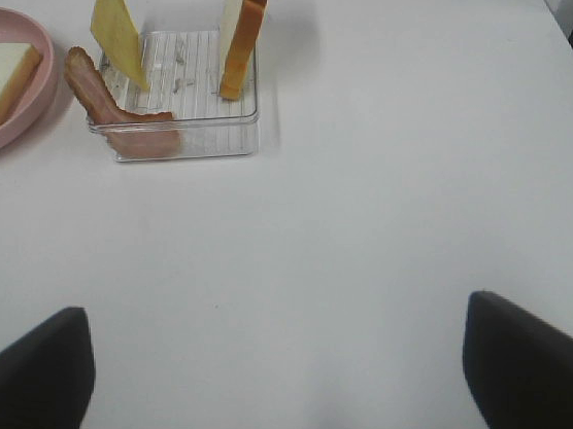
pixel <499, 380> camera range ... 108 mm
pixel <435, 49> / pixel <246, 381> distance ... 360 mm
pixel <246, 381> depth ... 331 mm
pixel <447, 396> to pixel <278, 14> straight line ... 402 mm
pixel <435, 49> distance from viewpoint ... 503 mm
